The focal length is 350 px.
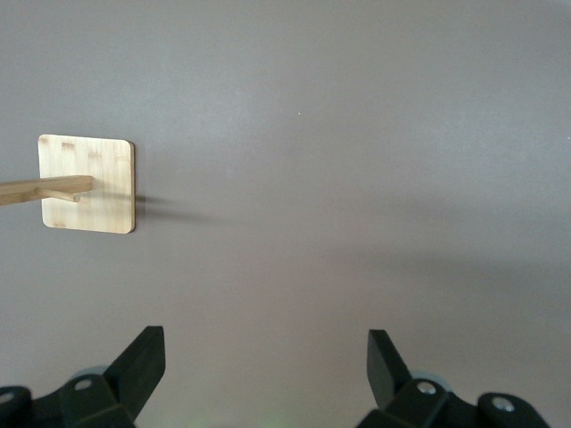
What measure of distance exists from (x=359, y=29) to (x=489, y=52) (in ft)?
0.667

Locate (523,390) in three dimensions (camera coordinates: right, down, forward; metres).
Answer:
(0.435, 0.321, 0.635)

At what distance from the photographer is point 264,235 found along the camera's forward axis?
1.971 feet

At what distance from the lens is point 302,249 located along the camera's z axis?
60.2cm

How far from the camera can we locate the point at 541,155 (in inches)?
21.92

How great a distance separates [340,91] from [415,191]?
20.5 cm

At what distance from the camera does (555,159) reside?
557mm

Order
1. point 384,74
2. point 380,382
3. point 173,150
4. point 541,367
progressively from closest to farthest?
point 380,382 < point 384,74 < point 173,150 < point 541,367

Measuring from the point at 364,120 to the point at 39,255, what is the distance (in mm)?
623

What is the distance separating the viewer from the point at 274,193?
1.923ft

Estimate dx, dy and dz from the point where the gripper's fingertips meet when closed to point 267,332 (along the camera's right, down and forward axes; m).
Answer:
(-0.028, 0.148, 0.470)

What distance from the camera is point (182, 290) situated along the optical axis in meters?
0.626

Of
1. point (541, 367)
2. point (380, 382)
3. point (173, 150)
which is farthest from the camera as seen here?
point (541, 367)

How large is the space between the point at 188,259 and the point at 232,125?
0.247 meters

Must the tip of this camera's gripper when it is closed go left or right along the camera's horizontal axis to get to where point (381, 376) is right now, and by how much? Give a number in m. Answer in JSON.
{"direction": "right", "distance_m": 0.045}

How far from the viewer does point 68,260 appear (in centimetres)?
62.5

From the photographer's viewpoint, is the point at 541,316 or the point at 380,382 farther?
the point at 541,316

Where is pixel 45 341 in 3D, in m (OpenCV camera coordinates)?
(-0.465, 0.238, 0.657)

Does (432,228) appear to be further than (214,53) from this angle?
Yes

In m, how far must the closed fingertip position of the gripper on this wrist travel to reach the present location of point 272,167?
0.439

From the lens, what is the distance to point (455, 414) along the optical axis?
10.0 cm

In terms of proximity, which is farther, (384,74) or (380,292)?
(380,292)

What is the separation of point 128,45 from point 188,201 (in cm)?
26.7

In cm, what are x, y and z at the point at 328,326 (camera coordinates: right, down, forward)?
(7.3, 19.8, 62.7)

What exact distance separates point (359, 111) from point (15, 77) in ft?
1.870

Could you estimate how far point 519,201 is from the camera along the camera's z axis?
1.877 ft

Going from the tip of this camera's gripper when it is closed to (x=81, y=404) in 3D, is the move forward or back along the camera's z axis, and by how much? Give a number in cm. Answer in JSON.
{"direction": "back", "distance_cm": 6.5}
